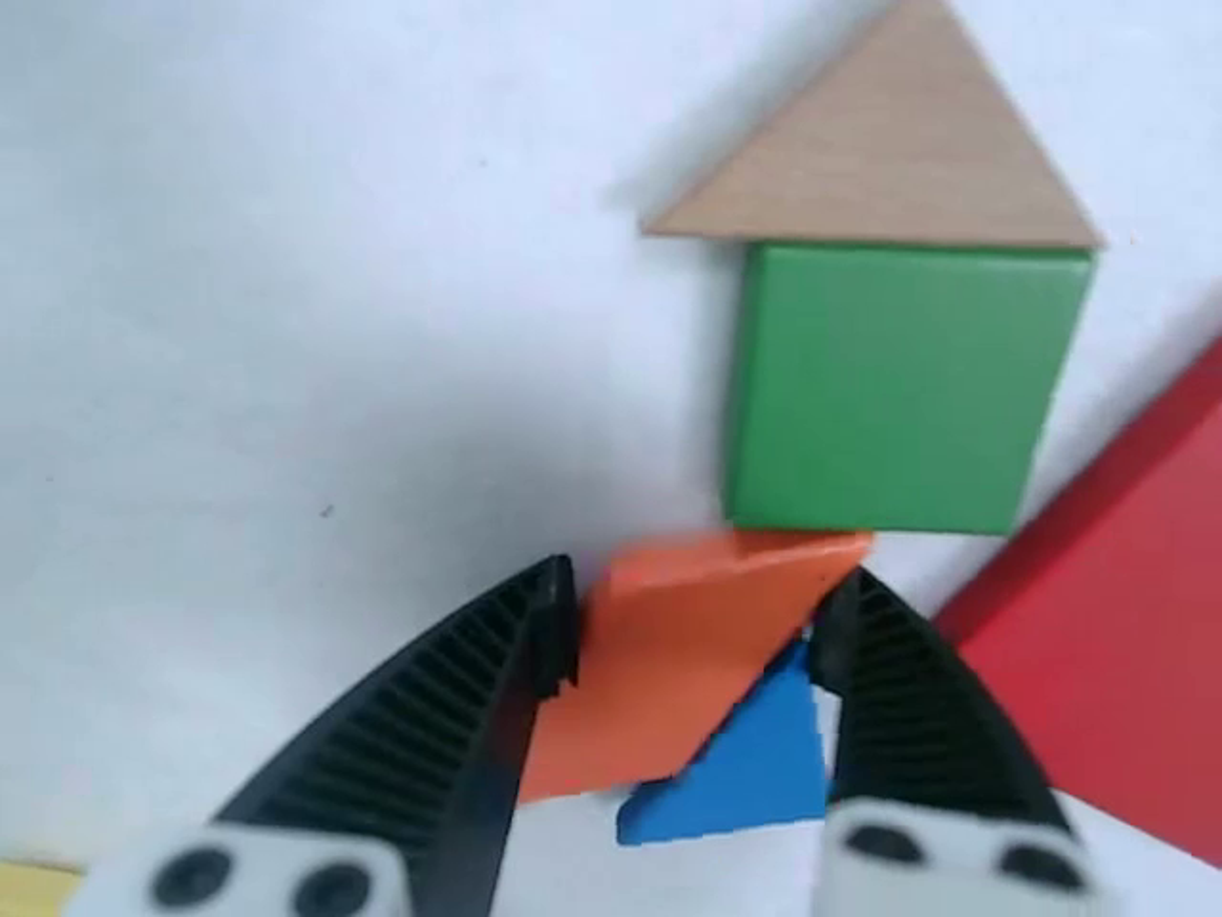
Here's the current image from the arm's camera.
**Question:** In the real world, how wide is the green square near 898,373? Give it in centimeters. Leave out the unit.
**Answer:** 3.3

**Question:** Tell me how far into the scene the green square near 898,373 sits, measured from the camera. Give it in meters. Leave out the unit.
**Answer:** 0.091

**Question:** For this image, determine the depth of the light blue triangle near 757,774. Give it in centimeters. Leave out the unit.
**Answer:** 12.5

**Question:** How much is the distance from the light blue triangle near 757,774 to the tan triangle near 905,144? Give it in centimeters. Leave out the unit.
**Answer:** 8.7

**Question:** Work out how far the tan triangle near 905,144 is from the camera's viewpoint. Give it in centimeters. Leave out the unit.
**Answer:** 8.1

